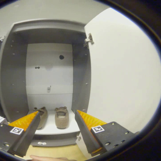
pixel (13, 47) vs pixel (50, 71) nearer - pixel (13, 47)
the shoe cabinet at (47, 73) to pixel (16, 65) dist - 260 mm
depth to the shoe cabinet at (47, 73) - 518 mm
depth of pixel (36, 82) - 488 mm
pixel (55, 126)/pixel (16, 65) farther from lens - pixel (55, 126)
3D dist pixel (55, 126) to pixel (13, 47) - 536 mm
